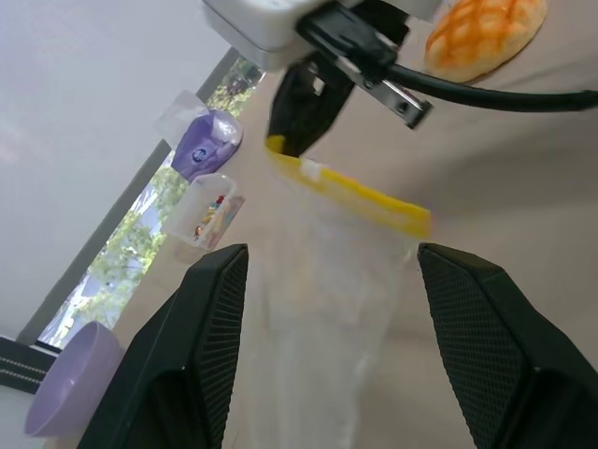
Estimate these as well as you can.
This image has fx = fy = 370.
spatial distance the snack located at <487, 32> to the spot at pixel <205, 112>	371 millimetres
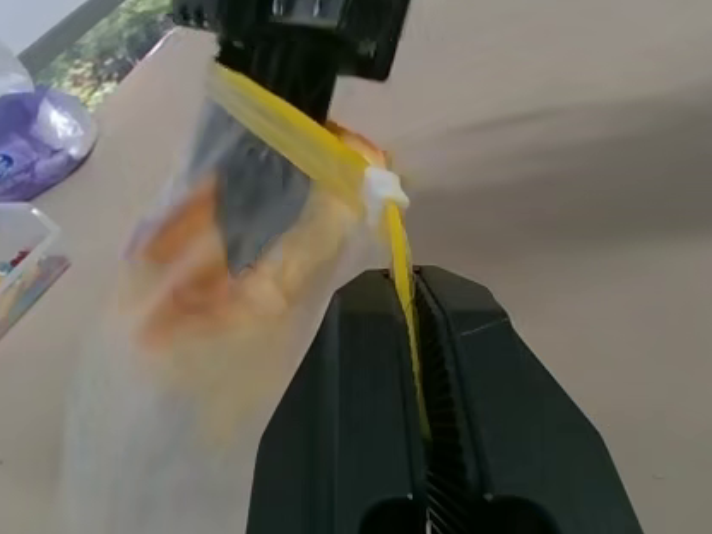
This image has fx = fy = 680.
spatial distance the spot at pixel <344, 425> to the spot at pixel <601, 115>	188 millimetres
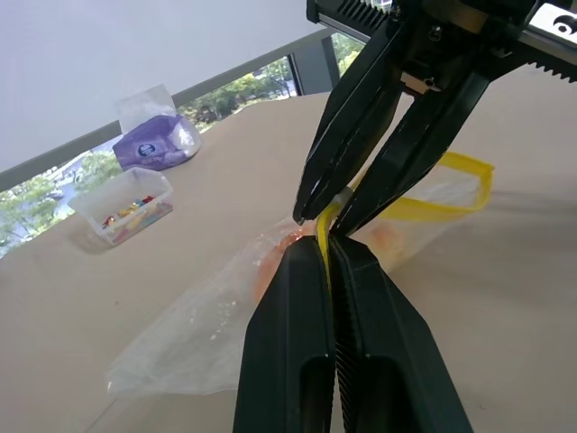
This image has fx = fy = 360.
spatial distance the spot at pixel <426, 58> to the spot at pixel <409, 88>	10 millimetres
